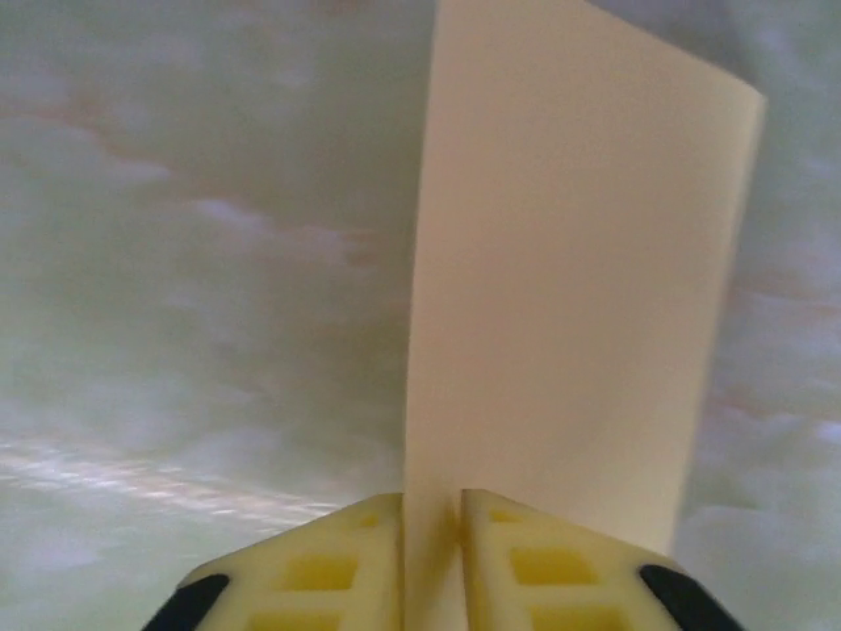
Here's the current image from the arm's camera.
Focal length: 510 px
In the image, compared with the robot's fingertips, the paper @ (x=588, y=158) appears higher.
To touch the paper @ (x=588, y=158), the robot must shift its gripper 1.5 inches to the right, 2.2 inches up and 2.4 inches forward.
